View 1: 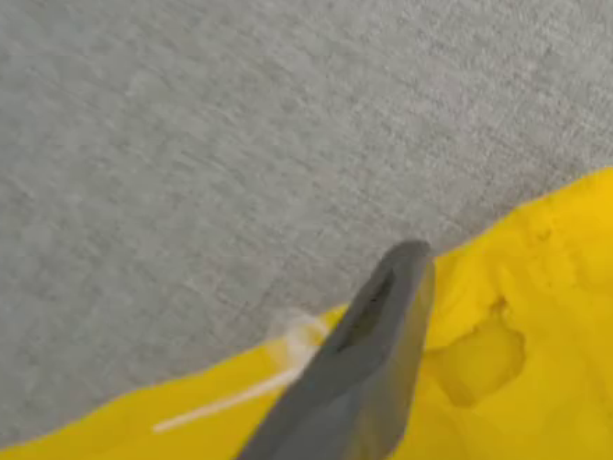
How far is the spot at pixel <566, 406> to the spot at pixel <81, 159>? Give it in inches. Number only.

3.8

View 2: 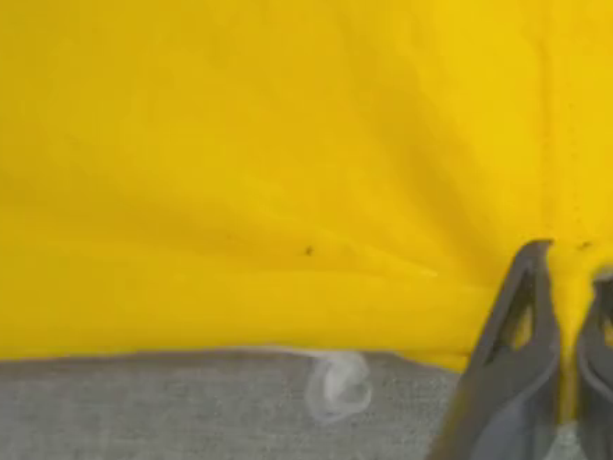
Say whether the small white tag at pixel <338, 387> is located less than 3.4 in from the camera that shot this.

No.

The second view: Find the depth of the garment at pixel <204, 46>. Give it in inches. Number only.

6.3

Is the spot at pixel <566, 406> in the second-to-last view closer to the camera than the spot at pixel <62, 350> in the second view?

Yes.

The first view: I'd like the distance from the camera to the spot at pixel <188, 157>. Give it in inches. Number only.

5.4

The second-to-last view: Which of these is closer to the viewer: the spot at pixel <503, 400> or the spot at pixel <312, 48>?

spot at pixel <503, 400>

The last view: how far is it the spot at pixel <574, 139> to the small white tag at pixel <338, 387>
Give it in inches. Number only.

2.5

